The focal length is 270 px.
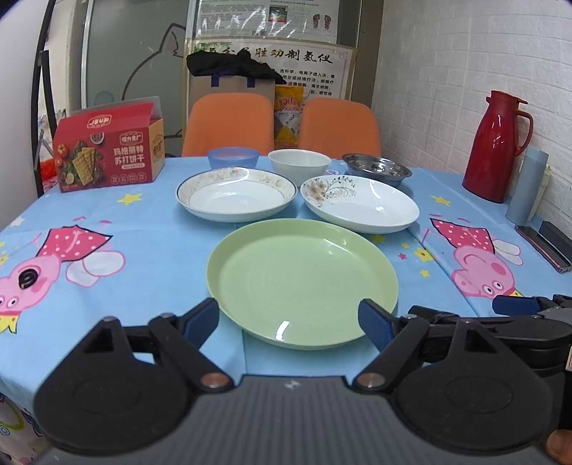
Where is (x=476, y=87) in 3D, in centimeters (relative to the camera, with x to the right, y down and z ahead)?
(61.1, -50.6, 63.3)

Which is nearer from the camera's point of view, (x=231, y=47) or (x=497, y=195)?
(x=497, y=195)

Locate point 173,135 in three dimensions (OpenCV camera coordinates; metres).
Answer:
(-0.740, -0.625, 1.416)

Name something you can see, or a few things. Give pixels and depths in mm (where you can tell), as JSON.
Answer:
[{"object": "blue bowl", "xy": [233, 157]}, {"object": "phone", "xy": [542, 250]}, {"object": "steel bowl", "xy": [377, 170]}, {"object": "green plate", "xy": [302, 283], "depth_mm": 257}, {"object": "white bowl", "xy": [299, 164]}, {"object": "flower-patterned plate", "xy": [359, 204], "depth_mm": 433}]

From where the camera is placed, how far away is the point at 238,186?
0.436 meters

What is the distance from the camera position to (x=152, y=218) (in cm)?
34.0

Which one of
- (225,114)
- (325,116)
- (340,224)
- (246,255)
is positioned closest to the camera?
(246,255)

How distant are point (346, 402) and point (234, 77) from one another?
1374mm

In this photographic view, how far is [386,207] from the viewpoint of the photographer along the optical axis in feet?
1.381

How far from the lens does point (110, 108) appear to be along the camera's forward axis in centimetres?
38.7

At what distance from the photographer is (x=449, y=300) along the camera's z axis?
24.9cm

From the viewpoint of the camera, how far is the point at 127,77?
3.773ft

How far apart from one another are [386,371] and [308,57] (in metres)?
1.587

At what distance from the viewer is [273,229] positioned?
1.039 feet

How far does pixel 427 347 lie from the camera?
8.8cm

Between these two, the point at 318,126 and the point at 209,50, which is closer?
the point at 318,126

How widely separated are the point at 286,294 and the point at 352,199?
0.256 meters

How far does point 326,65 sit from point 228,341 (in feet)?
5.074
